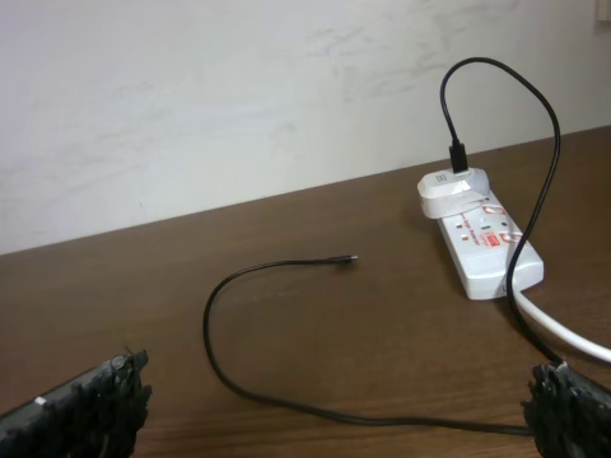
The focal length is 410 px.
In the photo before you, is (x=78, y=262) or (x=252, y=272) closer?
(x=252, y=272)

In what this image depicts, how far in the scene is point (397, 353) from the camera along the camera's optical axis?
0.310 m

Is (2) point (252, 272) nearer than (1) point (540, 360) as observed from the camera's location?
No

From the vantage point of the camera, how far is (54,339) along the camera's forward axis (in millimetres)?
467

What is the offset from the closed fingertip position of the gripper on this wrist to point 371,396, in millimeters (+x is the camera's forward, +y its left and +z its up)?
(190, -38, -82)

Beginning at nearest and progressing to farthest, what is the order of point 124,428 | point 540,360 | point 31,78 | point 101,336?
point 124,428
point 540,360
point 101,336
point 31,78

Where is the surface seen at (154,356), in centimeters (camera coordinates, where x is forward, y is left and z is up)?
(39.1, 13.7, -11.7)

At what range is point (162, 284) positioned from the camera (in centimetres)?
50.2

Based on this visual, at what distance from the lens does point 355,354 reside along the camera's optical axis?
32.2 centimetres

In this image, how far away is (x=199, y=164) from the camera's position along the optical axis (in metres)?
0.626

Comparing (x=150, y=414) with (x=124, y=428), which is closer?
(x=124, y=428)

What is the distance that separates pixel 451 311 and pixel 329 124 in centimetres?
34.0

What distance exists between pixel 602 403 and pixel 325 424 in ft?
0.770

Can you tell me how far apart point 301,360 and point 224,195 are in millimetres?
369

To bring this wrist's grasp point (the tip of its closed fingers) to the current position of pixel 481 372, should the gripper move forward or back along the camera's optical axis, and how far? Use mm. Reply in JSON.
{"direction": "forward", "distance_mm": 180}

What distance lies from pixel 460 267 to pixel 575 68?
0.373 metres

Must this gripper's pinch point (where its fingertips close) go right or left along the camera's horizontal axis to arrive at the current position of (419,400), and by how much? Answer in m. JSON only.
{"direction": "right", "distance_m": 0.068}

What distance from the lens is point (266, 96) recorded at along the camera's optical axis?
22.40 inches

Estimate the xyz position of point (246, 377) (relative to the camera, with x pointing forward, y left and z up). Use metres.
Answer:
(0.335, 0.046, -0.118)

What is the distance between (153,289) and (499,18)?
53.7cm

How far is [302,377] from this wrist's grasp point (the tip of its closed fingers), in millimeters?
237

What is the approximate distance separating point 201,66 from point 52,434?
55.7 cm

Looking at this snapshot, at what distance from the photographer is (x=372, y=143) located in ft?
1.926

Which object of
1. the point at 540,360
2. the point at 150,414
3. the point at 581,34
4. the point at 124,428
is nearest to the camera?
the point at 124,428

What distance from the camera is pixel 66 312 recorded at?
1.670 ft

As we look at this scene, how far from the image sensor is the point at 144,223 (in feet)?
2.239

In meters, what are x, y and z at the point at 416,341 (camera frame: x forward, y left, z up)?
(0.315, -0.087, -0.087)
